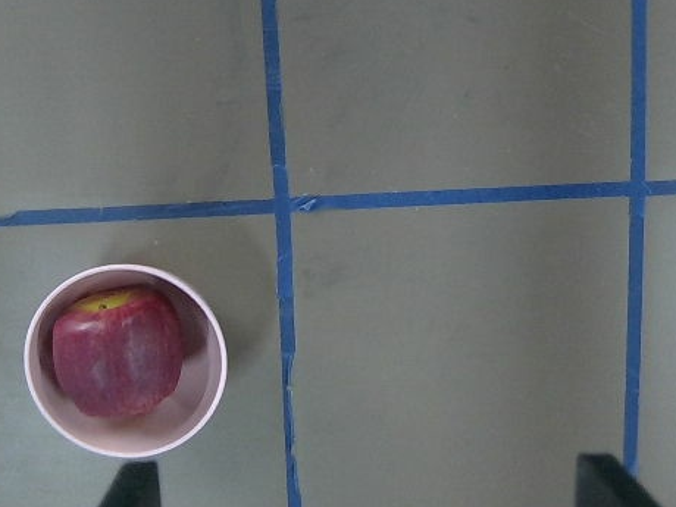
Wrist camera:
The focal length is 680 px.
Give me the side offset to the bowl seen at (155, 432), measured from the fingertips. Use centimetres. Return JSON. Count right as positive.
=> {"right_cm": -11.2}
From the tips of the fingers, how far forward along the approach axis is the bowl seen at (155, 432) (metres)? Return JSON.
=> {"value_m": 0.253}
